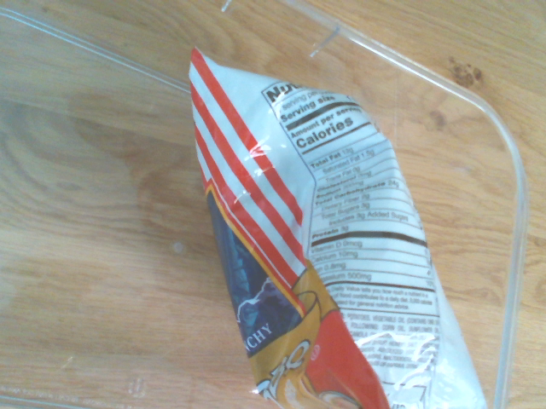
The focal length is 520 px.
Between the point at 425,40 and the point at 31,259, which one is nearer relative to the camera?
the point at 31,259

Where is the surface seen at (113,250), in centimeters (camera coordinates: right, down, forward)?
(-7.2, 2.3, 23.4)

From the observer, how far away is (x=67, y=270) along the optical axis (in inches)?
8.87

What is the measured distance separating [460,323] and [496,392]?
0.05 m

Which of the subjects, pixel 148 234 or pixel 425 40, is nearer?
pixel 148 234

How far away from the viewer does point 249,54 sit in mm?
273

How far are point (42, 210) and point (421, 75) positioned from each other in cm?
23.2

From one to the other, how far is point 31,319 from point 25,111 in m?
0.09

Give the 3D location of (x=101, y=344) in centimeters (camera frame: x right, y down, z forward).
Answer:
(-7.6, 6.4, 22.9)

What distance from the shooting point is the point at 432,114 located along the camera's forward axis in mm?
328

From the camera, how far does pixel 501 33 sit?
36.4cm

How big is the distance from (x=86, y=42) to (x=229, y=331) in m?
0.15

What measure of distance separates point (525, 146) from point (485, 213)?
0.06m

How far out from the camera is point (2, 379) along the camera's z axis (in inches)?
8.25

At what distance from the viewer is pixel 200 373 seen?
24.7cm

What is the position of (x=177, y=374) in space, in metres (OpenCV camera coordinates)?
(-0.045, 0.082, 0.242)

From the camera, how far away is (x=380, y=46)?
31.2 centimetres

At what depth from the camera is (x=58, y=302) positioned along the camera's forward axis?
8.76 inches

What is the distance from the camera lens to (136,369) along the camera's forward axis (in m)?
0.23

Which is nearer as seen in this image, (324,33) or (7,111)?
(7,111)

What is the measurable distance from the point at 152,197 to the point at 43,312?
6.7 cm
